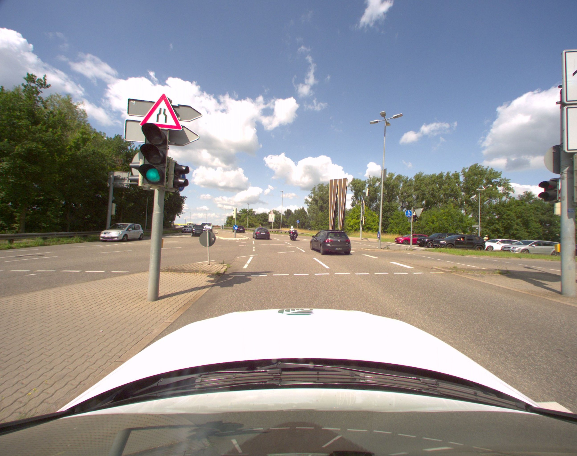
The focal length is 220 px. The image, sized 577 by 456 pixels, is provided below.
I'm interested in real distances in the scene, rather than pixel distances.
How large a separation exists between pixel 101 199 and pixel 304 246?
1040 inches

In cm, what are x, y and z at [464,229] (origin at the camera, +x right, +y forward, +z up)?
(4776, 6011, -69)

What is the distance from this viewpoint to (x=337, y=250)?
38.9 feet

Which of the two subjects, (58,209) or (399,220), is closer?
(58,209)

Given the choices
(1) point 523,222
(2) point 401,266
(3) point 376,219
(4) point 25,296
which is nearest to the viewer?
(4) point 25,296

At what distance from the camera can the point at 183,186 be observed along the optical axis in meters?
4.60

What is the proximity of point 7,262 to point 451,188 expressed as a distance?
9398 centimetres

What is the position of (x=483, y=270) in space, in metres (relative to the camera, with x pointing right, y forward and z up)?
(7.28, 8.22, -1.63)

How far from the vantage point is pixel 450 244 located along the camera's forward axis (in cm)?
1987

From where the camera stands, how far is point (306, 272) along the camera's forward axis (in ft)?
24.2

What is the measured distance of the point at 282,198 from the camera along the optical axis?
42797 millimetres

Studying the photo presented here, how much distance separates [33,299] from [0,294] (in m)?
1.00

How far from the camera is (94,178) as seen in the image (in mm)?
19367

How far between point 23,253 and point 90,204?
16635mm

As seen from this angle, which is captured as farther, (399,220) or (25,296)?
(399,220)

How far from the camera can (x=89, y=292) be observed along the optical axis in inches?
184

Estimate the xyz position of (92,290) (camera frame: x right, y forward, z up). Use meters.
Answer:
(-4.39, 4.74, -1.39)

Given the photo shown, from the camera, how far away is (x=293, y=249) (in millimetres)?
15416

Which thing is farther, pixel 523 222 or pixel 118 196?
pixel 523 222

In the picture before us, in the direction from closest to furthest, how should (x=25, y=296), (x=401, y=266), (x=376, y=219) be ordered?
(x=25, y=296)
(x=401, y=266)
(x=376, y=219)

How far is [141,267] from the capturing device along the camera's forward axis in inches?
296

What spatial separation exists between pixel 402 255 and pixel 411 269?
5.57 metres

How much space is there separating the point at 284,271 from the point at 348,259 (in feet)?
13.4
